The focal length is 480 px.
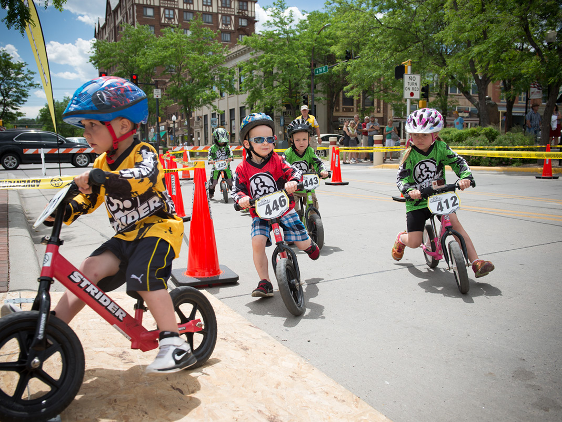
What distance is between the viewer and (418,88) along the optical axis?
16.2m

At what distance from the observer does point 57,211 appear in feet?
7.62

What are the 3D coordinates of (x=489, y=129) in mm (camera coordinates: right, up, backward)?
(7971, 3120, -18433)

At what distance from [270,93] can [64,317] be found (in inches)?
1647

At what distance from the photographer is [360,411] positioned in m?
2.42

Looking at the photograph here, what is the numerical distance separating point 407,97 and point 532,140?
5.54 meters

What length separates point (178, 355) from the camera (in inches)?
96.6

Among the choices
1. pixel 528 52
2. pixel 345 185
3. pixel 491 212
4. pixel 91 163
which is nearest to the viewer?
pixel 491 212

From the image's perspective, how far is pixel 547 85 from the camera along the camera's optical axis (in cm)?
1581

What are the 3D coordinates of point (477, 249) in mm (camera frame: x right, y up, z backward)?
(2419, -473, -5936)

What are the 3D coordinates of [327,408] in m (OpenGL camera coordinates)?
(0.24, -1.00, -2.44)

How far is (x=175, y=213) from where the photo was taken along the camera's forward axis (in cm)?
280

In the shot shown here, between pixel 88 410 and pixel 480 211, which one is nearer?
pixel 88 410

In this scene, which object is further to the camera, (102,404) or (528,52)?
(528,52)

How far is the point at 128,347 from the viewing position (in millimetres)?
3111

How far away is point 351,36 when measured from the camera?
26412 mm

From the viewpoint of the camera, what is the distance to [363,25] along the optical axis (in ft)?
82.4

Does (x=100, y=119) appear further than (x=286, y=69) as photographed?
No

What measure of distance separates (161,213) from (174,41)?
49.2m

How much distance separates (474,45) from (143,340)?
1904 centimetres

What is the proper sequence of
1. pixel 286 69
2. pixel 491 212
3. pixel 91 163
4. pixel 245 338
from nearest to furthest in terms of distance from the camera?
pixel 245 338, pixel 491 212, pixel 91 163, pixel 286 69

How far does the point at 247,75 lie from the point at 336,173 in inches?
1430

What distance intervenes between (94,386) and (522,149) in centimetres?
1720
